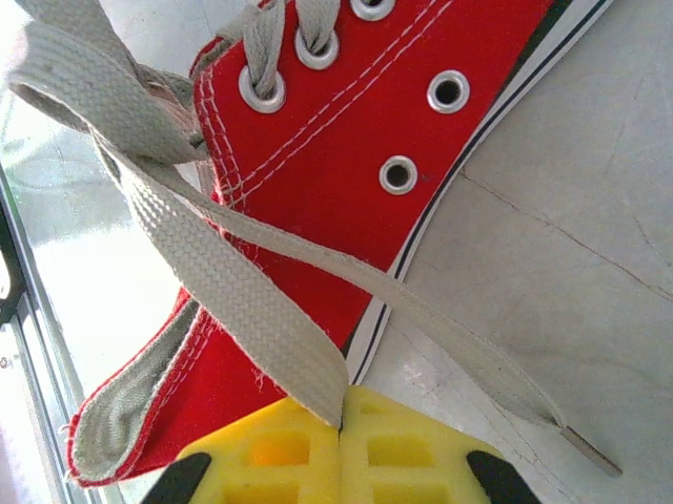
Question: Checking: how far is pixel (x=533, y=345) from pixel (x=109, y=134)?
[1] 11 cm
[2] 3 cm
[3] 5 cm
[4] 22 cm
Answer: [1]

Question: Camera-to-pixel (x=143, y=488) range?
[1] 13 cm
[2] 22 cm
Answer: [2]

Question: is pixel (x=21, y=186) further away than 10 cm from cam
[1] No
[2] Yes
Answer: [2]

Question: Please tell me the depth of pixel (x=504, y=38) as seen from the camera.
[1] 11 cm
[2] 8 cm
Answer: [2]

